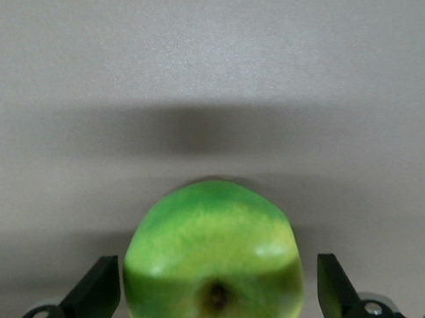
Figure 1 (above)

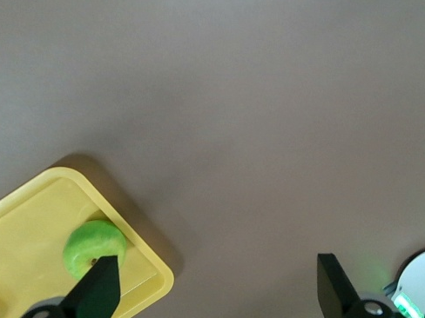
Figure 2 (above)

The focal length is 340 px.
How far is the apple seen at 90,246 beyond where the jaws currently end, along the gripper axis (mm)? 256 millimetres in the pointing direction.
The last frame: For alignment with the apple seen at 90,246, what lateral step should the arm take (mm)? It's 178 millimetres to the left.
